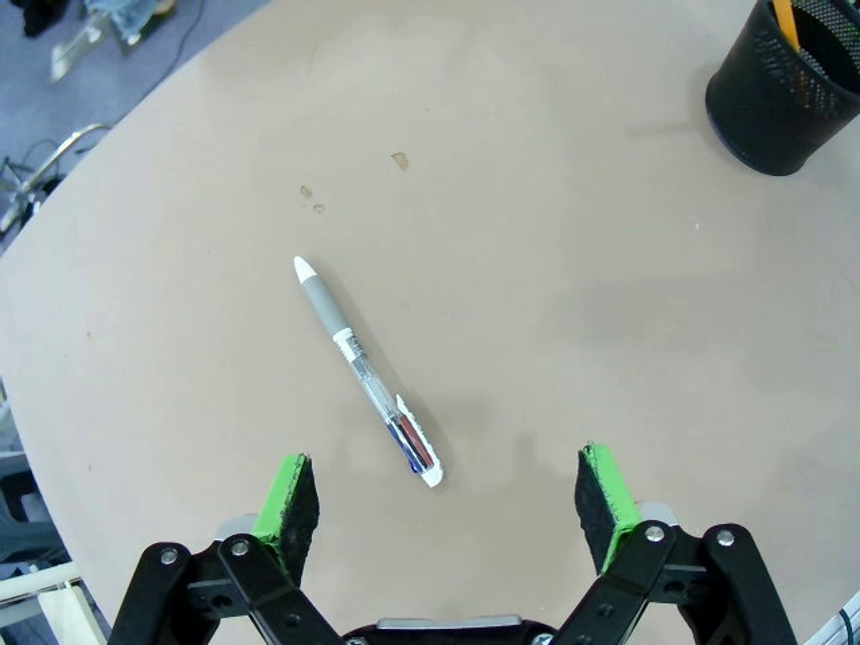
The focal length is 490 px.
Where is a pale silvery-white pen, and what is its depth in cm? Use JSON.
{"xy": [367, 379], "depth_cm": 24.4}
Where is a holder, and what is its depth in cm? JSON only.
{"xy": [788, 86], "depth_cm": 16.3}
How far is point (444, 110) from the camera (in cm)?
26.4
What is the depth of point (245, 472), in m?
0.255
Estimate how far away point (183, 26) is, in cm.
138.3
